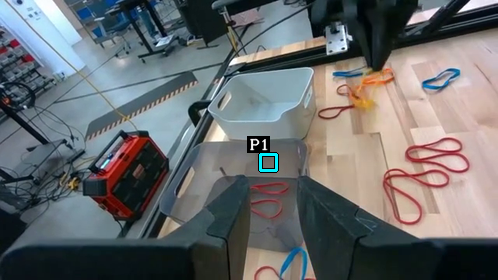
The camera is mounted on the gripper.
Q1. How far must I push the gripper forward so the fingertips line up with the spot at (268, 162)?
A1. Looks like 11.0 in.

